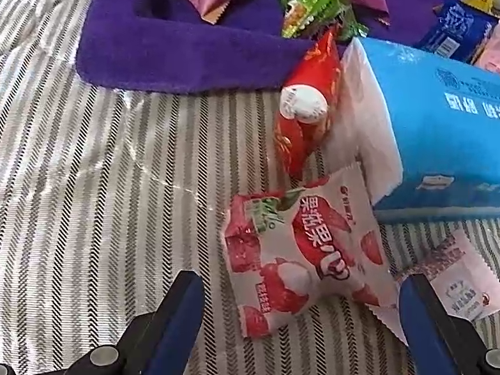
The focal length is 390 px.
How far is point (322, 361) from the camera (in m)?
0.161
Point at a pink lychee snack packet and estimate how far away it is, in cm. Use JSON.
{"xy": [301, 257], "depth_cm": 15.6}
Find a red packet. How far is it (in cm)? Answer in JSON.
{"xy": [311, 103], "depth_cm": 17.0}
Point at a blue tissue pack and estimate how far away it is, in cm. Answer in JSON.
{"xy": [461, 129], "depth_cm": 18.0}
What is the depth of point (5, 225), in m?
0.140
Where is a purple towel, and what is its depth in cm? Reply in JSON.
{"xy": [167, 33], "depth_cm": 17.7}
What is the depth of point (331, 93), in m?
0.176
